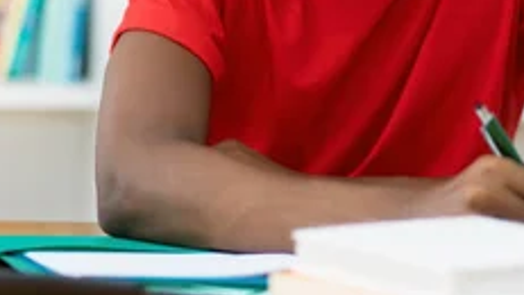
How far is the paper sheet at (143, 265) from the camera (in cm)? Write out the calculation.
Endpoints: (36, 265), (292, 265)
Actual size: about 18.3 cm
Size in the image = 292 - 36 = 256 px
Focal length: about 1770 px
Distance = focal length * actual size / size in the image = 1770 * 18.3 / 256 = 126.5 cm
